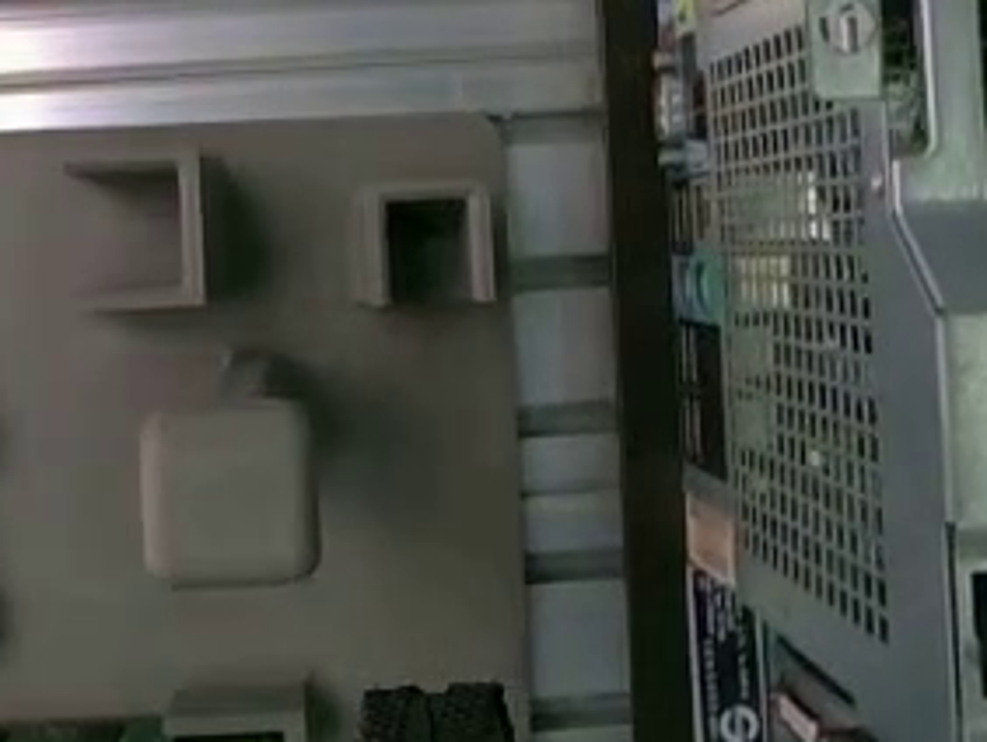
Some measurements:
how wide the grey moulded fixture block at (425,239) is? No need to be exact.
Around 3 cm across.
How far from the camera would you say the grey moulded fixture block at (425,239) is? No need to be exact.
36 cm, roughly.
